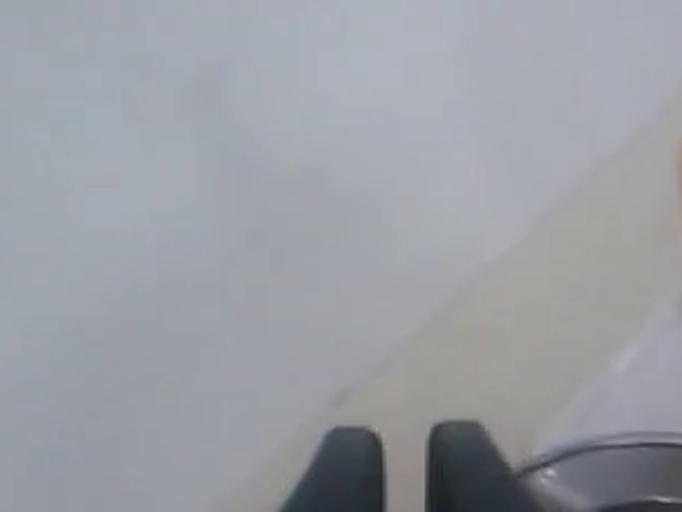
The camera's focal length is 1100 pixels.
Prompt: Is the point at column 54, row 488 further away from the camera than the point at column 586, row 251?
Response: Nope.

Prompt: In the actual world, the point at column 68, row 403 is how far from the point at column 620, row 446? Roughly is fine. Write numbers in words.
Response: Thirty centimetres.

Prompt: What's the extra depth of the point at column 399, row 157 beyond the point at column 620, row 446? Roughly is fine. Write numbers in words.
Response: Sixteen centimetres.

Prompt: What is the distance between the camera and the point at column 83, row 117? Roughly is fine. Write numbers in words.
Response: Fifty-six centimetres.

Prompt: What's the range from the camera to the point at column 68, row 403? Roughly is fine. Write numbers in words.
Response: Sixty-one centimetres.

Prompt: The point at column 586, row 251 is how far from the point at column 195, row 376? Roughly is fine. Write numbers in words.
Response: Thirty-one centimetres.

